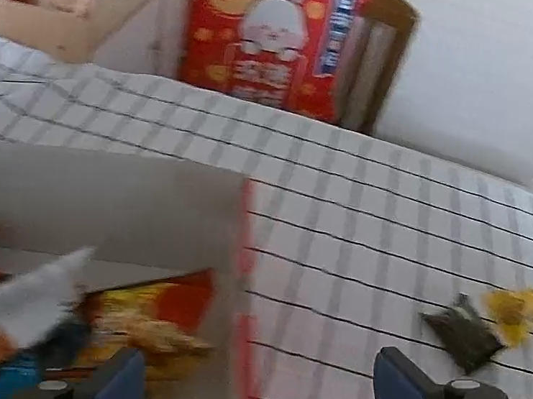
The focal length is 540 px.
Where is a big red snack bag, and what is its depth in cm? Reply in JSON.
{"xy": [267, 33], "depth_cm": 102.8}
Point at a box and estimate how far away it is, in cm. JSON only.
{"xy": [155, 218], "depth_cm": 40.6}
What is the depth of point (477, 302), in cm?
48.0
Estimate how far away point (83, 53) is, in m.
0.642
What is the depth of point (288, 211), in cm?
52.4
